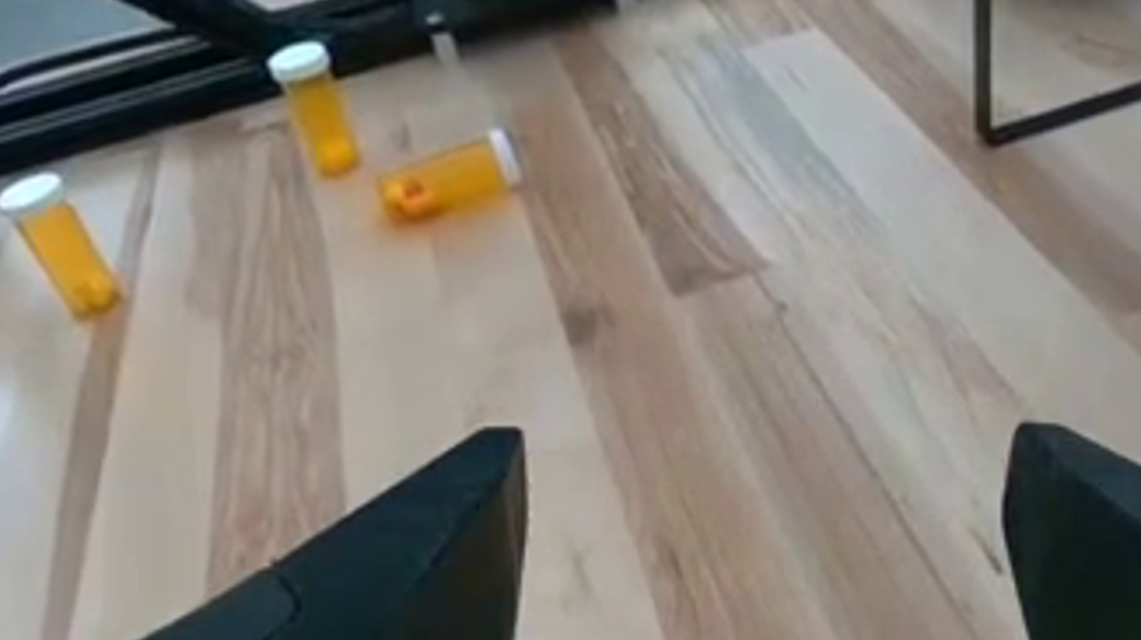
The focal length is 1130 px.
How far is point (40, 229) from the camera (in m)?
0.479
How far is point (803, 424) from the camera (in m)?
0.371
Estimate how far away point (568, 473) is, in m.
0.372
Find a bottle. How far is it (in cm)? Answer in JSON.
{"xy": [295, 64], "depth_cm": 53.4}
